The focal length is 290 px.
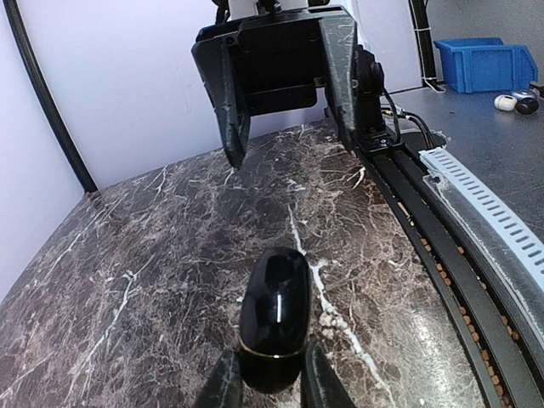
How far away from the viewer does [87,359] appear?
0.247m

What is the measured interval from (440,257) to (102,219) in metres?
0.593

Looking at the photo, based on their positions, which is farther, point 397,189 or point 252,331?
point 397,189

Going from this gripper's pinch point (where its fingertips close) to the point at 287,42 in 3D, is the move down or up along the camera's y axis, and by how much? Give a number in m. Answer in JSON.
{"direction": "up", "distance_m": 0.152}

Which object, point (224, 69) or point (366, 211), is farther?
point (366, 211)

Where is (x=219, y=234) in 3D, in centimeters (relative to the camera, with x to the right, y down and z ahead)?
(-5.9, 3.7, 37.4)

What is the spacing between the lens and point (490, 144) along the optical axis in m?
0.345

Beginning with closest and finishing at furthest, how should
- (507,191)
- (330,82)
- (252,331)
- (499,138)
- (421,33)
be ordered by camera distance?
(252,331) → (330,82) → (507,191) → (499,138) → (421,33)

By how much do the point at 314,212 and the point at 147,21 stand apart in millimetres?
603

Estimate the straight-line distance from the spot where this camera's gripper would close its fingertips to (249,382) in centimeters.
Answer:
2.4

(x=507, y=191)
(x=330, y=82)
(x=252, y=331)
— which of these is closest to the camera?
(x=252, y=331)

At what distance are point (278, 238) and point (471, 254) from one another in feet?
0.683

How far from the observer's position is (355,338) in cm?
20.1

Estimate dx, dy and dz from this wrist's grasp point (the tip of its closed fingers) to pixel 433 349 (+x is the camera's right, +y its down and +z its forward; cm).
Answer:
(11.9, 5.0, 7.6)

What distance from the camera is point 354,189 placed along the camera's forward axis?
14.47 inches

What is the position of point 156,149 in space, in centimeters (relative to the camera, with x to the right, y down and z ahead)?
(-29.6, -15.4, 75.2)

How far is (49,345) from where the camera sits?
0.274 metres

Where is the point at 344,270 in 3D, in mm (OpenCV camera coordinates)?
(75, 61, 262)

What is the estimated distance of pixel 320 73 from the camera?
7.10 inches

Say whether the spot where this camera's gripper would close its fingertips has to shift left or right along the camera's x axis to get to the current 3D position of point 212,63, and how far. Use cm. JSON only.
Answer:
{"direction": "left", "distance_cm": 3.1}

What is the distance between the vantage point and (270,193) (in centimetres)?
42.2

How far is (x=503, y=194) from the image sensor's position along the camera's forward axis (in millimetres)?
257

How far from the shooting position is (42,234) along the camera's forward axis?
0.584 m

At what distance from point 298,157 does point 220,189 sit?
14.3 cm

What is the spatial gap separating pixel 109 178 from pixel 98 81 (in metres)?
0.300

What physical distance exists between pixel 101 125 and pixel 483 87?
3.229 feet

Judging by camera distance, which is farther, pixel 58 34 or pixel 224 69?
pixel 58 34
